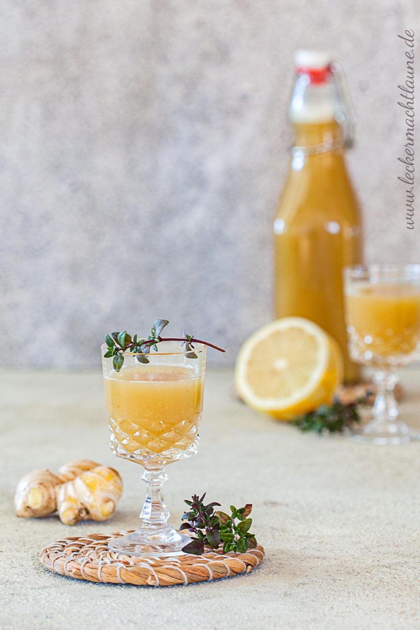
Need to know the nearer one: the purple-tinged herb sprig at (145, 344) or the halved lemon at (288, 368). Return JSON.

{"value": "purple-tinged herb sprig"}

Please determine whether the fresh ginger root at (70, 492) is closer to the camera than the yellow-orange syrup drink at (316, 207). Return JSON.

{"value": true}

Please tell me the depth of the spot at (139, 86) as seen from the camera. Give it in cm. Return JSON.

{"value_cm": 109.9}

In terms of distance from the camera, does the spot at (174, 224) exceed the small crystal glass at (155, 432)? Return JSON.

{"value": true}

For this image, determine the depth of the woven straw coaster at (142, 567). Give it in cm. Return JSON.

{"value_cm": 55.6}

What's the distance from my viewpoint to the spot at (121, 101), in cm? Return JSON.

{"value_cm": 110.0}

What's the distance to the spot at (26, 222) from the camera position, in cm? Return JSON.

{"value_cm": 112.0}

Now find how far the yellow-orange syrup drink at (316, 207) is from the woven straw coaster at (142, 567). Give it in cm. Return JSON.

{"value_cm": 44.9}

